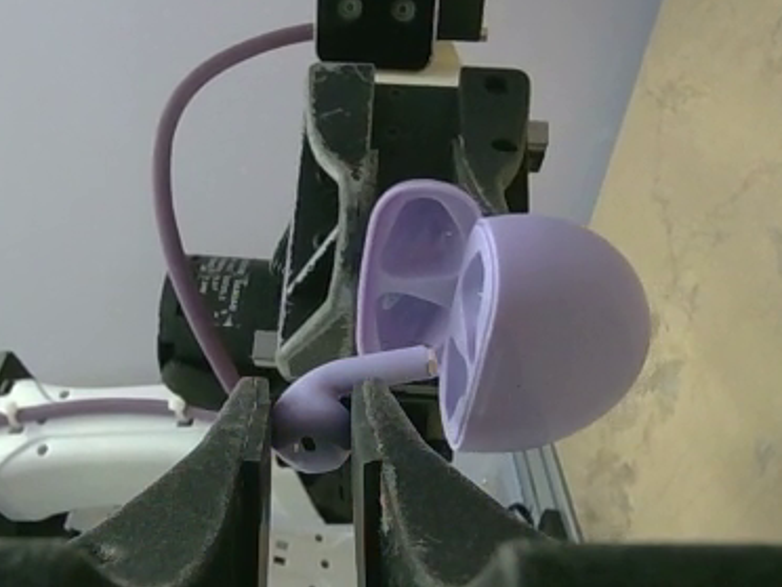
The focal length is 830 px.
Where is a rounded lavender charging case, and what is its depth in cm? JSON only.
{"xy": [520, 308], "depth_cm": 12.8}
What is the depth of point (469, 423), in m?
0.145
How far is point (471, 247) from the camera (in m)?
0.141
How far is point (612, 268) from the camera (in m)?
0.132
